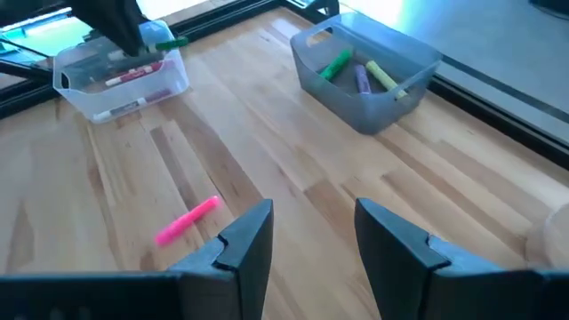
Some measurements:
How far left or right of the fingertips is the green marker seen at (334, 67)?
=> Right 6.6 cm
How far left or right of the fingertips is the purple marker seen at (362, 81)?
=> Right 10.5 cm
How far left or right of the fingertips is the pink marker seen at (172, 231)?
=> Left 15.1 cm
How far left or right of the fingertips is the grey bin seen at (407, 59)?
=> Right 17.1 cm
How far left or right of the fingertips is the yellow marker seen at (372, 67)?
=> Right 12.5 cm
